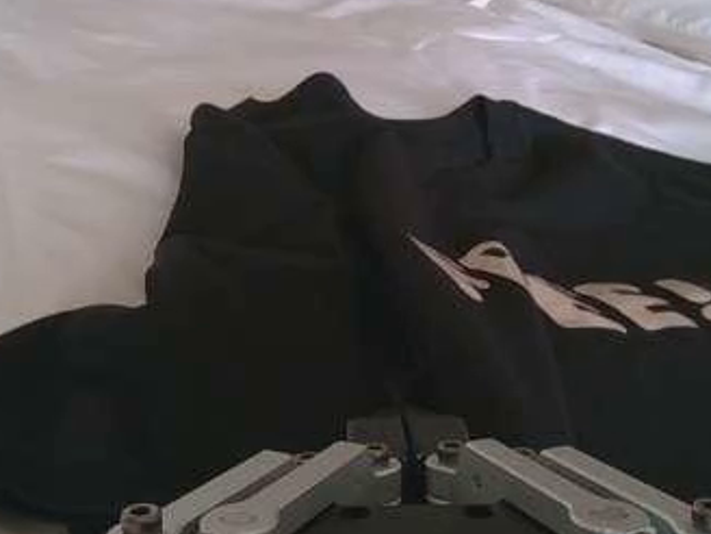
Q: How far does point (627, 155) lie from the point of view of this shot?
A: 560 mm
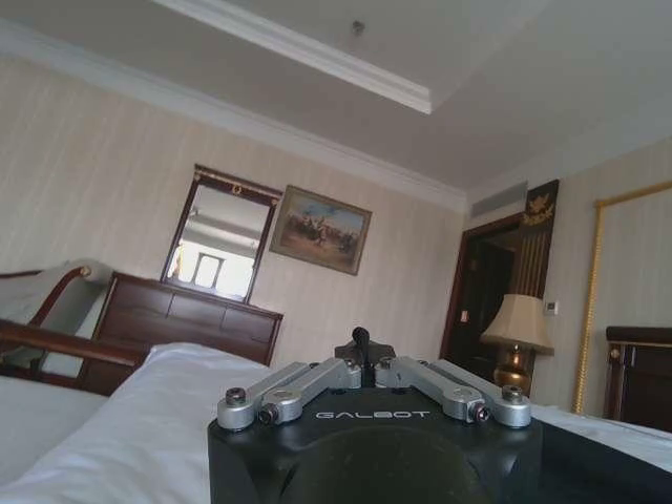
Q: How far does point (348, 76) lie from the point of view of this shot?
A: 2818 mm
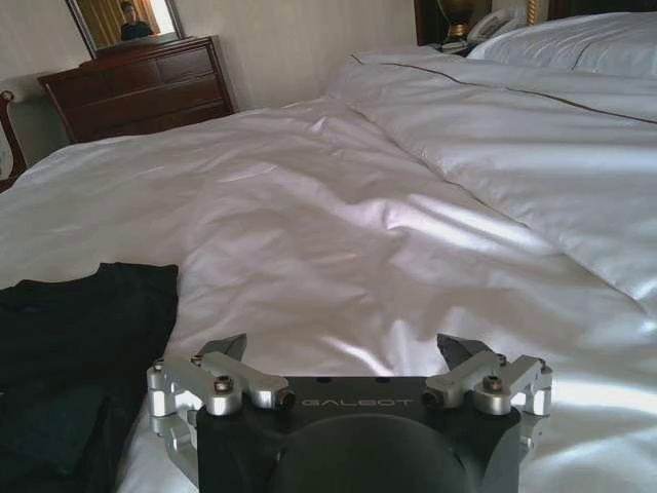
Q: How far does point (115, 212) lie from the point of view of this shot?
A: 814 mm
